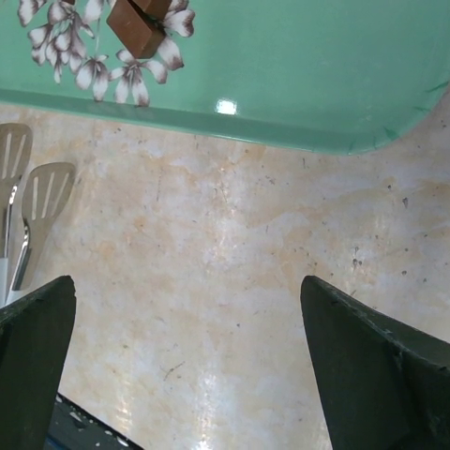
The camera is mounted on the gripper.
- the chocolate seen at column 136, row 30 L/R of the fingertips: left
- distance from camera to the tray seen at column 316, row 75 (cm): 21
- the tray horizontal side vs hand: right
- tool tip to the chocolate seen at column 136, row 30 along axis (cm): 17
